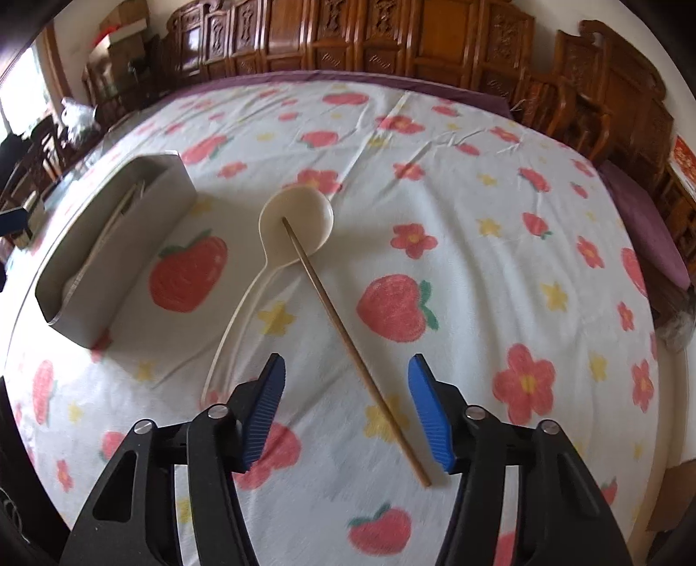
Operator: Roughly how far is point 202,210 from point 357,364 in the actual scene in millimetres? Answer in a sentence.
Robot: I'd say 208 millimetres.
Operator: Can the camera see the loose chopstick right now?
Robot: yep
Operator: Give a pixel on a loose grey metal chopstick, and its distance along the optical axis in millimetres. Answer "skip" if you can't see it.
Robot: skip
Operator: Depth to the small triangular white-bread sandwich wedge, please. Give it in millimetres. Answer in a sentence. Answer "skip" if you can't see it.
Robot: skip
